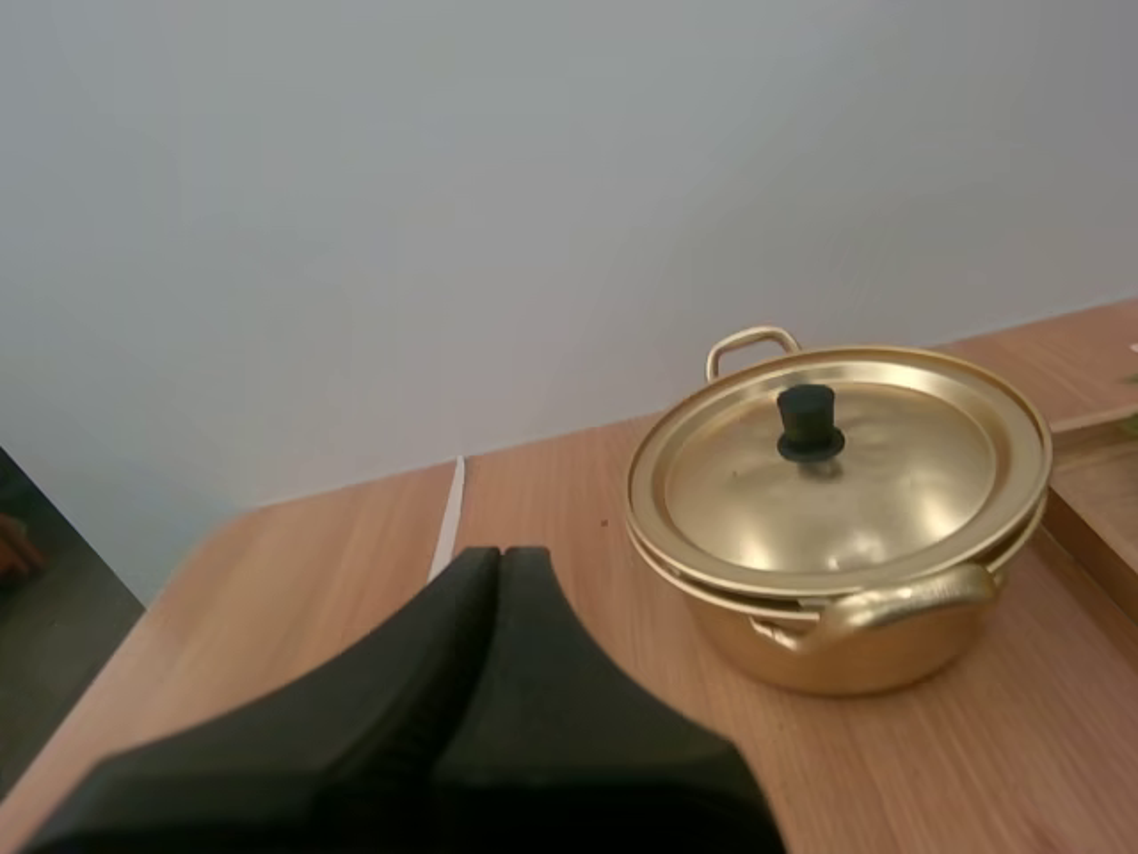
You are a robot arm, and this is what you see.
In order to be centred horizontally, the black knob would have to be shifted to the left.
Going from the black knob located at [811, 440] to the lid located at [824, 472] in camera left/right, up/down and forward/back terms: 0.3 cm to the right, 1.3 cm down and 0.7 cm back.
